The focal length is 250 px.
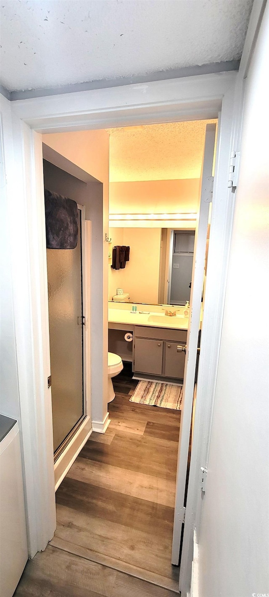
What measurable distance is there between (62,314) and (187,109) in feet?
4.40

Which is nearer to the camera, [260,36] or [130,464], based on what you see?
[260,36]

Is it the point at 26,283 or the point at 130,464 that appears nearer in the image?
the point at 26,283

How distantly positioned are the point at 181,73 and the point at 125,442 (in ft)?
7.85

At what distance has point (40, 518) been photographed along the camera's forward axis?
51.8 inches

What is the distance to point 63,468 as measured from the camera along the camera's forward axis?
1827 mm

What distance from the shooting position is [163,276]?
123 inches

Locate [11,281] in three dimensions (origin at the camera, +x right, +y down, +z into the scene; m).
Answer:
(-0.53, -0.07, 1.10)

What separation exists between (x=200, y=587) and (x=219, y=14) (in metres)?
1.61

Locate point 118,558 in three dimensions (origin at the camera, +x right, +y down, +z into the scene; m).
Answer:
(-0.09, 1.39, 1.35)

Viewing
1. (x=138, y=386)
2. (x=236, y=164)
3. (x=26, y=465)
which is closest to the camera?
(x=236, y=164)

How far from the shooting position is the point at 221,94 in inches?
31.4

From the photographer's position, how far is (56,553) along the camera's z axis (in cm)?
136

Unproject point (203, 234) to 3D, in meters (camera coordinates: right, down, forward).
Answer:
(0.27, -0.25, 1.01)

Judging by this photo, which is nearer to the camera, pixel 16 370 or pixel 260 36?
pixel 260 36

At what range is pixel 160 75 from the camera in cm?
83

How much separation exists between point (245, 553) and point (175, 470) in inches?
70.0

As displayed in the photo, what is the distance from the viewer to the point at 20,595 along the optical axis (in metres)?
1.19

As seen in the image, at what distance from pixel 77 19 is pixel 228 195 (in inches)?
24.1

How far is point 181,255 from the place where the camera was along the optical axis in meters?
2.98

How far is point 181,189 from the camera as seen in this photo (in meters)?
2.79

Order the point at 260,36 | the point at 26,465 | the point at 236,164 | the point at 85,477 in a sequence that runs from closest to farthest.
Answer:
the point at 260,36 < the point at 236,164 < the point at 26,465 < the point at 85,477

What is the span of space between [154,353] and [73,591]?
2060mm
